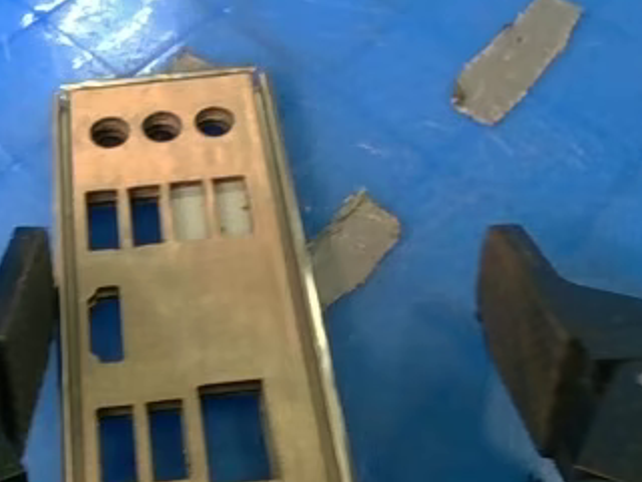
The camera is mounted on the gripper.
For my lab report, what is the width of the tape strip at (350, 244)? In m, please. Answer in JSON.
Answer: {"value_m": 0.012}
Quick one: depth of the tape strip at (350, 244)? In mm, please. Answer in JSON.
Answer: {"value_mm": 167}
